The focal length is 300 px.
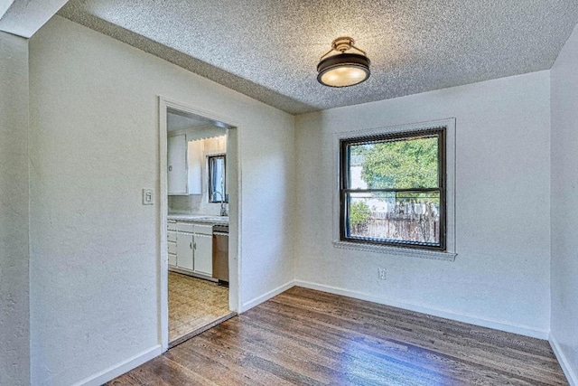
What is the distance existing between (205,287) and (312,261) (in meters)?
1.46

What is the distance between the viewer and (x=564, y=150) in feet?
7.22

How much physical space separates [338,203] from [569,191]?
2.12 meters

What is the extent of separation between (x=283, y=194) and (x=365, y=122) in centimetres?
132

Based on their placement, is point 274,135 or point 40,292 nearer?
point 40,292

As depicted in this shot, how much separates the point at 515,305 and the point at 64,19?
13.4ft

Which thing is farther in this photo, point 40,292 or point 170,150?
point 170,150

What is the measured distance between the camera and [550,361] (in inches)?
90.5

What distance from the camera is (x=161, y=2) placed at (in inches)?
65.7

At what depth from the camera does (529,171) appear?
266 cm

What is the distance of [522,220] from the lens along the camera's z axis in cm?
269

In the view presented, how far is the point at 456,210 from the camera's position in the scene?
3.01 metres

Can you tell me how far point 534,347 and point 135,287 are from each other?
320 cm

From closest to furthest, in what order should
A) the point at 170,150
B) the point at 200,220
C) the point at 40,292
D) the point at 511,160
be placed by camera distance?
1. the point at 40,292
2. the point at 511,160
3. the point at 200,220
4. the point at 170,150

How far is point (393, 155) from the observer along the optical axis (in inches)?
134

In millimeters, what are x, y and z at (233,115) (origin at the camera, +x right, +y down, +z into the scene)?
(-565, -790, 3092)

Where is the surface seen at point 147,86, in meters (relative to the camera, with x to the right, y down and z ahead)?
(-1.06, -0.80, 2.28)

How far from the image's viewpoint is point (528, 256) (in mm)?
2672

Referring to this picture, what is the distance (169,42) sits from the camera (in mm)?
2107

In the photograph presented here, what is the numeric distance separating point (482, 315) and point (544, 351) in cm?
50

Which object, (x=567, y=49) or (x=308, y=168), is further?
(x=308, y=168)

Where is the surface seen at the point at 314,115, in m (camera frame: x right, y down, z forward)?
(0.33, -1.00, 3.91)

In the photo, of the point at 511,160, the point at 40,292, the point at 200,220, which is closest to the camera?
the point at 40,292
